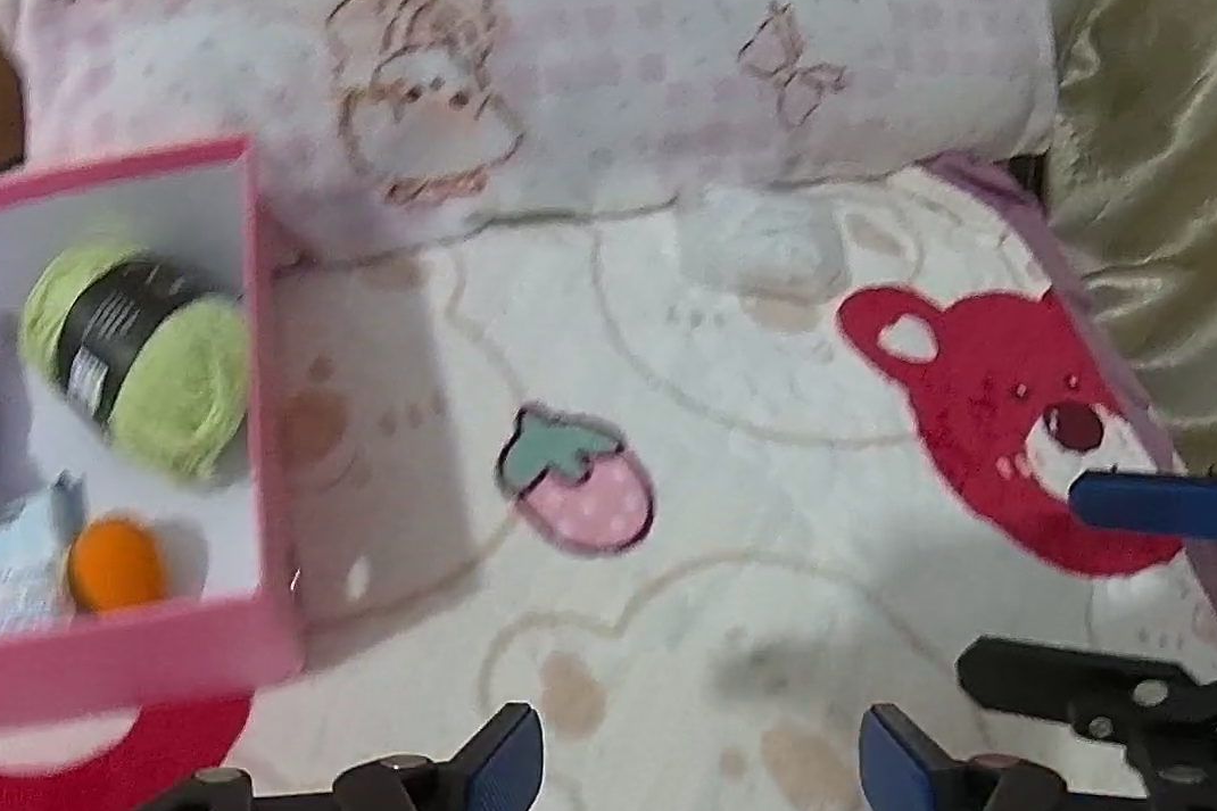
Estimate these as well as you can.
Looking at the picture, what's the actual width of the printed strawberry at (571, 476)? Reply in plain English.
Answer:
Around 7.6 cm, I'd say.
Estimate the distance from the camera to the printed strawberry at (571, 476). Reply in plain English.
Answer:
Roughly 39.0 cm from the viewpoint.
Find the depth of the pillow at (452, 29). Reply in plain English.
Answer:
35.3 cm, roughly.
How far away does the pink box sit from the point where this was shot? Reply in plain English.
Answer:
32.8 cm, roughly.
